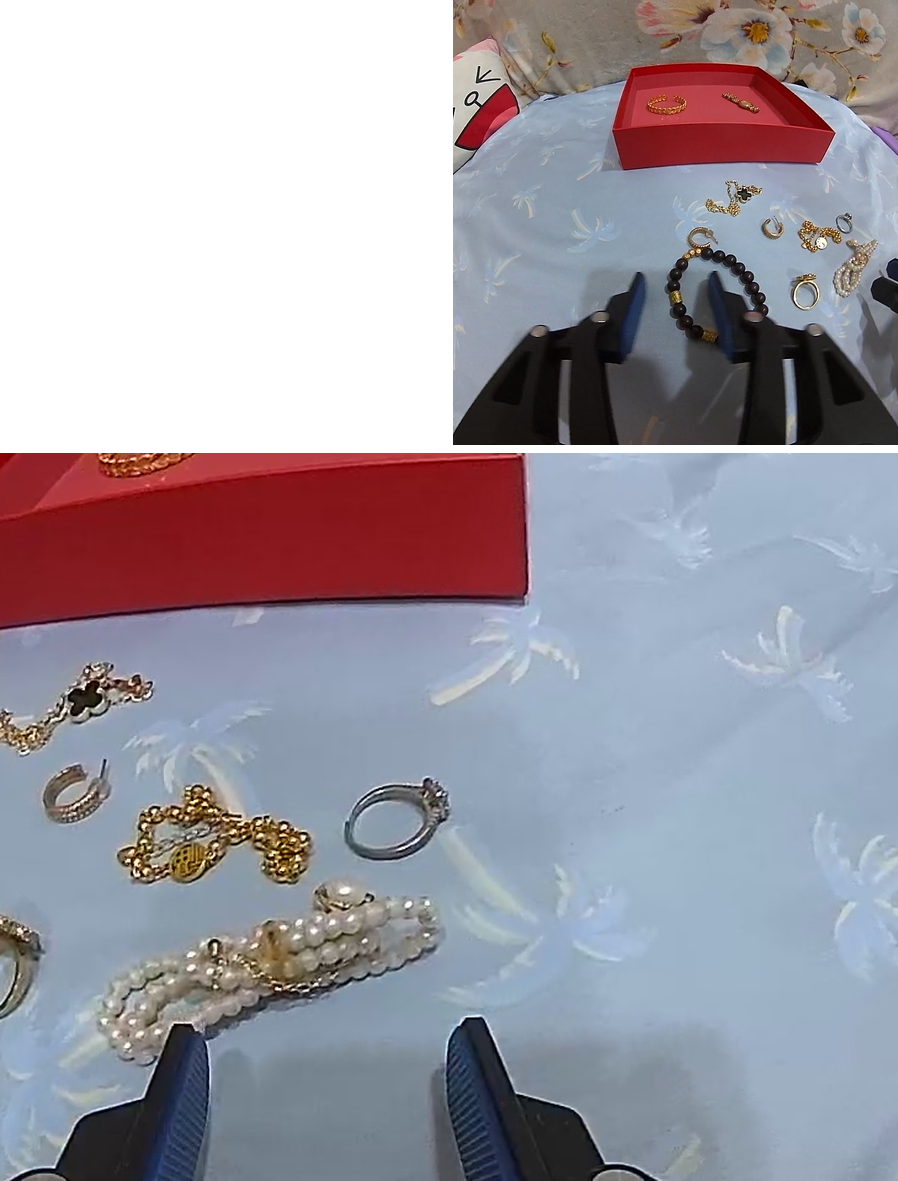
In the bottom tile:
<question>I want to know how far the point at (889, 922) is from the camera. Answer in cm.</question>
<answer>15.1 cm</answer>
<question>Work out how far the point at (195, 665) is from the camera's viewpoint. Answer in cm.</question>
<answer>22.4 cm</answer>
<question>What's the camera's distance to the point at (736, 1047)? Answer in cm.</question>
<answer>13.4 cm</answer>
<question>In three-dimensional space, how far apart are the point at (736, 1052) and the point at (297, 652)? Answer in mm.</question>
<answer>165 mm</answer>
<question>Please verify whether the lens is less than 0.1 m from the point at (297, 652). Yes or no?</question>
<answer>no</answer>
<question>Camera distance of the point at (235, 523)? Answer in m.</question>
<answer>0.214 m</answer>
